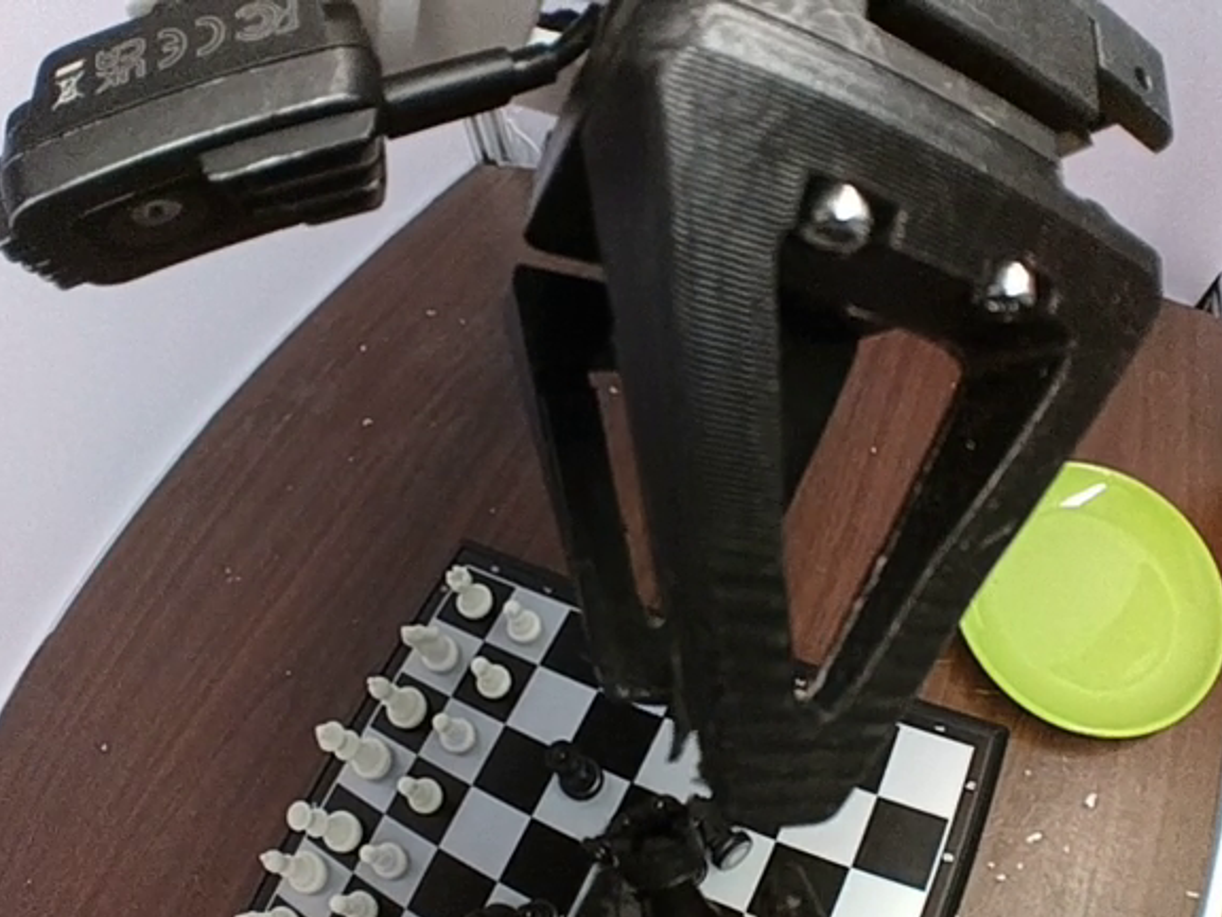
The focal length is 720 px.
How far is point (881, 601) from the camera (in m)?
0.079
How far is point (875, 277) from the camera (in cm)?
6.6
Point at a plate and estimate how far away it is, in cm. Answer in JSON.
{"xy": [1100, 620], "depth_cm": 30.7}
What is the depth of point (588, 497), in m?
0.116
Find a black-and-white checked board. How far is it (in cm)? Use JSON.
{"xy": [887, 864], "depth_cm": 25.2}
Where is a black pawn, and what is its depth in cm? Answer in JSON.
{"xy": [580, 775], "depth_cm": 27.8}
